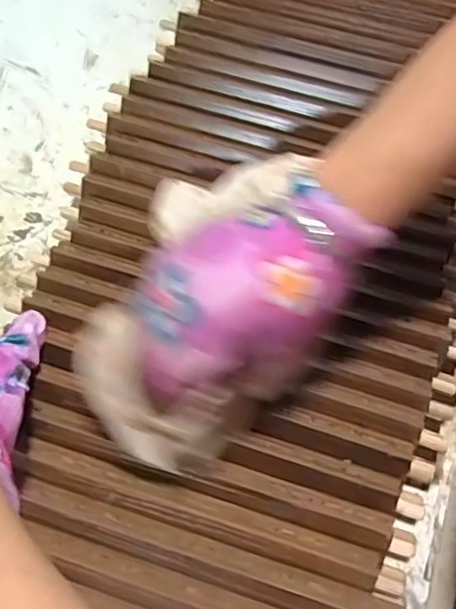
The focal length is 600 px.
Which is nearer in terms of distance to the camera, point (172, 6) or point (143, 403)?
point (143, 403)

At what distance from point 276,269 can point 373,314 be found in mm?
110

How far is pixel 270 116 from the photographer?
0.45m

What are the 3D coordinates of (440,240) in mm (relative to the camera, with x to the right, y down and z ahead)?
(145, -44, 399)

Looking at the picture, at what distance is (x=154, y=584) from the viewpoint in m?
0.32

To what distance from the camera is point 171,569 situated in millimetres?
326

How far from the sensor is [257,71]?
0.47 meters

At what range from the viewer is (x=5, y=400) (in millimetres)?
303

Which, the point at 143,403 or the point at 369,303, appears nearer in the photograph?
the point at 143,403

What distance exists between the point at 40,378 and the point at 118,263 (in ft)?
0.29

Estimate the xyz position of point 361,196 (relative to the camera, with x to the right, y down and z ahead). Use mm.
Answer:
(66, -54, 291)

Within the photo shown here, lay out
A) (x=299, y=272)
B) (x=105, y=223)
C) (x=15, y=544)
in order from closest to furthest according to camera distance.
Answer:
(x=15, y=544)
(x=299, y=272)
(x=105, y=223)

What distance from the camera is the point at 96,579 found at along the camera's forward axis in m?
0.32

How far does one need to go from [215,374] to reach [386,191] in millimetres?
123

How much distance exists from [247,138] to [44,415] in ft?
0.78

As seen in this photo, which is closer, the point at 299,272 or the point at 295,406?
the point at 299,272

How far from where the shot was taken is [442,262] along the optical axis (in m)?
0.39

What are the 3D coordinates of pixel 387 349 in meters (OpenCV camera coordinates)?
(0.099, 0.027, 0.365)

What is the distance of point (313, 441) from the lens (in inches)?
13.80

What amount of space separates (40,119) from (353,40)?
270mm

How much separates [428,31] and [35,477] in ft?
1.46

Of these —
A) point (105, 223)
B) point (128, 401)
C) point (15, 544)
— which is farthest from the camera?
point (105, 223)

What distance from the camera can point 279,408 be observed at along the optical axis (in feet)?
1.15
